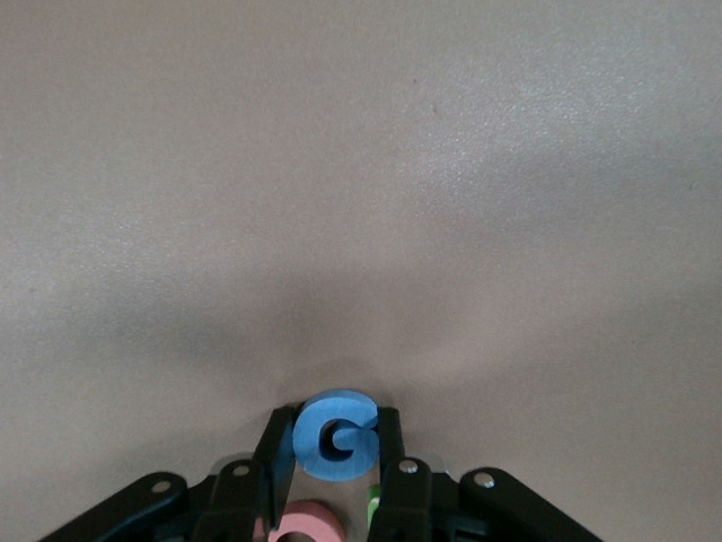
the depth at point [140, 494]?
0.105 meters from the camera.
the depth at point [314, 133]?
0.150 meters from the camera.
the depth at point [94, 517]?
0.097 meters from the camera.
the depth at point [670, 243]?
0.151 meters from the camera.
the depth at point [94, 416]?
0.162 meters from the camera.
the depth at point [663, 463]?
0.159 meters from the camera.
